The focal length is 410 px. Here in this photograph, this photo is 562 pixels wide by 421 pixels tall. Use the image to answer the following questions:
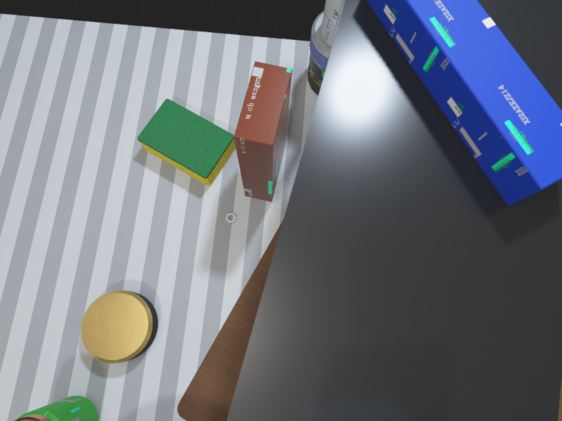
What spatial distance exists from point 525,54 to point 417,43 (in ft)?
0.30

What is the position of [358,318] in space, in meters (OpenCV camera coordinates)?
(0.048, 0.066, 0.252)

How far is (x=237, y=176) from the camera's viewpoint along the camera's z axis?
22.91 inches

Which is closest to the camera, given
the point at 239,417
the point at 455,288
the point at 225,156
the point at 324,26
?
the point at 239,417

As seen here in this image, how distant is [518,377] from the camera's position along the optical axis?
24.6 cm

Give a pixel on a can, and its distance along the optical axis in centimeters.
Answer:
[119,326], 49.2 centimeters

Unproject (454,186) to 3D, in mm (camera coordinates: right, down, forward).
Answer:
(116, -16, 276)

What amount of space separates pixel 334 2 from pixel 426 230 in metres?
0.31

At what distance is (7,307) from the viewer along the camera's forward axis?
0.53 metres

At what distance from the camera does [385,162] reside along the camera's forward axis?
0.28 meters

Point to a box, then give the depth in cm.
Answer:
(263, 129), 39.2 cm

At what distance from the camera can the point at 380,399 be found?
0.24 m

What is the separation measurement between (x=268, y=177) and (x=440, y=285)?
0.26 metres

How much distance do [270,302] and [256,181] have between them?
26.4 centimetres

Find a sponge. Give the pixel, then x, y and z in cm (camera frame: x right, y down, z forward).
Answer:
(187, 142), at (-12.5, -9.2, 55.2)

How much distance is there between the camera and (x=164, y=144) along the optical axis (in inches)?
21.64

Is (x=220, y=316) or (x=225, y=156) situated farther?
(x=225, y=156)

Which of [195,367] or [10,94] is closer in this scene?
[195,367]

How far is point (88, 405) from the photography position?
48.4cm

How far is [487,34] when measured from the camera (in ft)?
0.87
